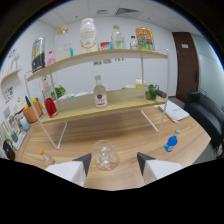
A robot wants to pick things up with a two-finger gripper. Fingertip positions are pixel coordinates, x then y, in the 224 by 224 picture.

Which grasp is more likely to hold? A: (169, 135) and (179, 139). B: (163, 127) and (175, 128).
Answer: A

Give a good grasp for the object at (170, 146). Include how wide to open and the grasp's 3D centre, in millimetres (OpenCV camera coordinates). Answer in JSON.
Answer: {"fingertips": [[167, 135], [182, 139]], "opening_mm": 65, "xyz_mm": [218, 87, 235]}

